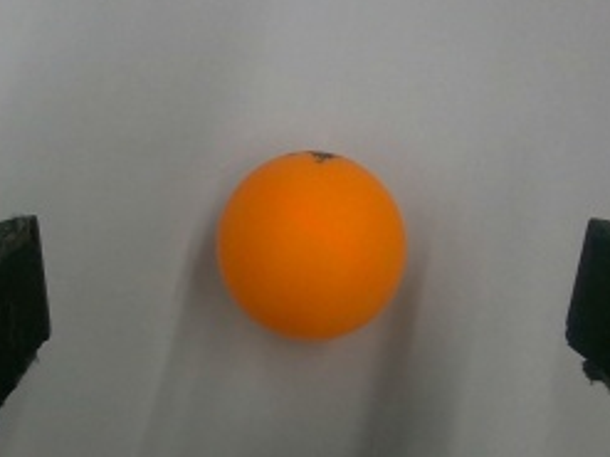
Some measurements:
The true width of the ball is 3.9 cm.
